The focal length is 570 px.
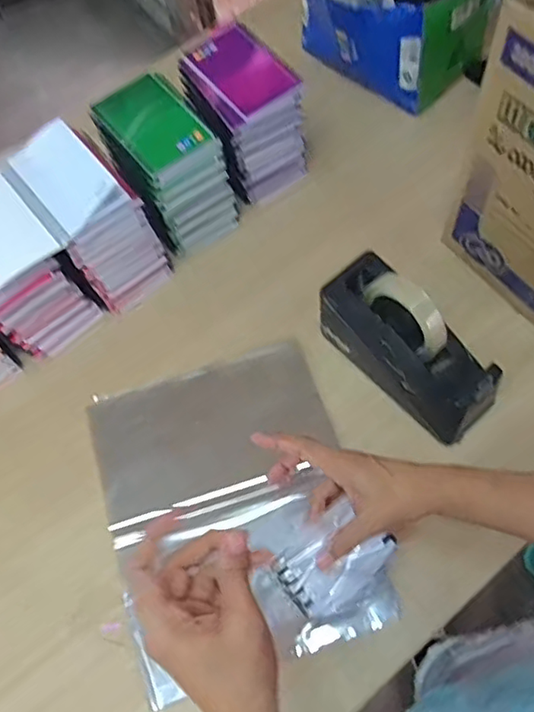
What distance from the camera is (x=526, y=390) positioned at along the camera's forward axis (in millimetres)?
695

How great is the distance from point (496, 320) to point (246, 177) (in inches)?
14.15

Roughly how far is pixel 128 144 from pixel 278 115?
0.176m

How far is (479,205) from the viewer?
624 mm

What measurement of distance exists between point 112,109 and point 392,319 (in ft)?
1.282

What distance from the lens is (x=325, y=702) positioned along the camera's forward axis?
0.540 m

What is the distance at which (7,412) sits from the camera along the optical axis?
0.697 m

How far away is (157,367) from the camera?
77.5 centimetres

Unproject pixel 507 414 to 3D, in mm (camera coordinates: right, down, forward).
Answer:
(314, 79, 718)

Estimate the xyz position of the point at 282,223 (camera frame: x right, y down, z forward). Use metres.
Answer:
(0.024, -0.168, 0.775)

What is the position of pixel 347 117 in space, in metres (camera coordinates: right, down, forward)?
(0.128, -0.362, 0.928)

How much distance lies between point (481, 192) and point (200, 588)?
0.490 metres

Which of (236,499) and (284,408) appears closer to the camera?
(236,499)

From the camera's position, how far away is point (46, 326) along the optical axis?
0.696 meters

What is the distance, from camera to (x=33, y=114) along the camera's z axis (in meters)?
2.424

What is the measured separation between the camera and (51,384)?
0.723m

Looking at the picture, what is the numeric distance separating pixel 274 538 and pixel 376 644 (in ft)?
0.491

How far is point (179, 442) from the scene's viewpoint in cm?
62.0

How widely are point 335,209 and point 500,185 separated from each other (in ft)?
0.768

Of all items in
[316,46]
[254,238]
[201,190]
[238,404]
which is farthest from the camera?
[316,46]

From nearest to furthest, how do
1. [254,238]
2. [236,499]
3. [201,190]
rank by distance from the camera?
[236,499] → [201,190] → [254,238]

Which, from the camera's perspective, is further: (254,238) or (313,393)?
(254,238)

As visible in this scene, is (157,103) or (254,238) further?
(254,238)
